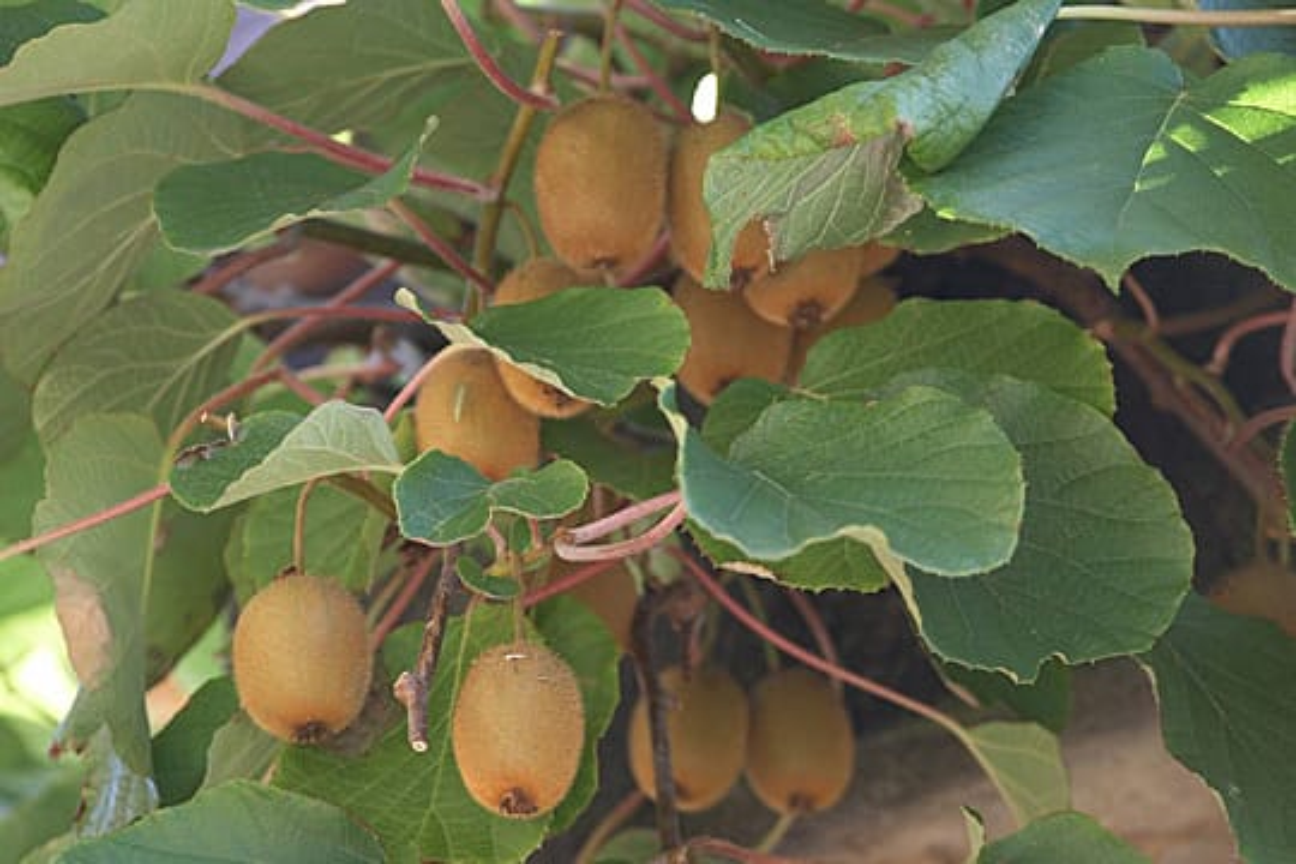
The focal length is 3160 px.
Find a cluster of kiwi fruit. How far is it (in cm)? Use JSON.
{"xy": [750, 740], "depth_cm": 139.7}
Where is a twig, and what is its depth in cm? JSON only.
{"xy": [426, 656], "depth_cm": 107.5}
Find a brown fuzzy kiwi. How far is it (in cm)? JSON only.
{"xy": [601, 183], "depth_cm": 117.9}
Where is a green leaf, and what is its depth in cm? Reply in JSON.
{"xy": [860, 478], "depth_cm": 101.7}
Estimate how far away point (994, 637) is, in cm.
108.4
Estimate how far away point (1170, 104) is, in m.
1.051
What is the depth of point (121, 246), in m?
1.286
